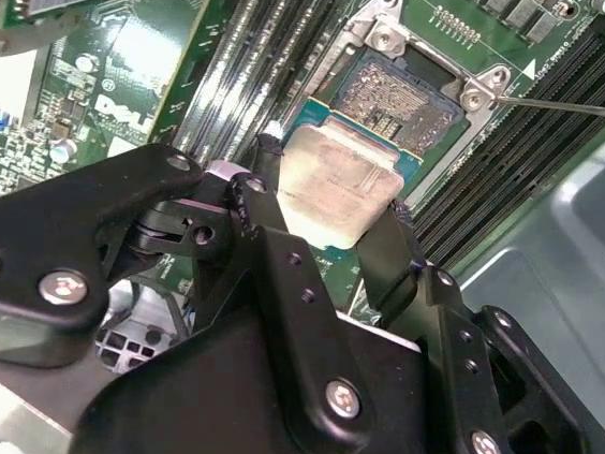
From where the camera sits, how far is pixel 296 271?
0.271 ft

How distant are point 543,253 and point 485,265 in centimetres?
3.4

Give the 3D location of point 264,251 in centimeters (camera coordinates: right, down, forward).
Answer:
(-0.8, 0.5, 8.4)

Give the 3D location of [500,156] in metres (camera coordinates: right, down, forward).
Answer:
(0.091, -0.033, 0.194)

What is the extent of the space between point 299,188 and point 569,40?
12.4cm

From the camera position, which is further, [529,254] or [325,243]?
[529,254]

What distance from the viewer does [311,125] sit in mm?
133

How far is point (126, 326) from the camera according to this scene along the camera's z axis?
287 millimetres

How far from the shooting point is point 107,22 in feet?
0.533

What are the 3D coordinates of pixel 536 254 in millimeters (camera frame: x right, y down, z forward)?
(111, 13, 202)

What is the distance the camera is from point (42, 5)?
10.9cm

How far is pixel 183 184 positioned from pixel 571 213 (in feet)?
0.591

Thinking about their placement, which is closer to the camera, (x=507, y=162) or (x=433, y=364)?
(x=433, y=364)

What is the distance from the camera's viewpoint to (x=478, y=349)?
0.093m

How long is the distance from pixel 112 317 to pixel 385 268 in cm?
20.9

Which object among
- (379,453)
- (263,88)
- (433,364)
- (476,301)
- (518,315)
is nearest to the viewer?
(379,453)

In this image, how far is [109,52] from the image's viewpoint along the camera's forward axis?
170 millimetres

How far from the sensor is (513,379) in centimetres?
10.2

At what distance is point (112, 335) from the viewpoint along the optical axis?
0.282 meters

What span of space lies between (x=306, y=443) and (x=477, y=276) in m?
0.196

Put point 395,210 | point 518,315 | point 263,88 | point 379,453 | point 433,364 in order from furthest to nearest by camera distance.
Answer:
point 518,315 → point 263,88 → point 395,210 → point 433,364 → point 379,453

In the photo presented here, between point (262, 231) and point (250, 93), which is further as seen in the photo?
point (250, 93)

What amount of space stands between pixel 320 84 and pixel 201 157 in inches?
2.50
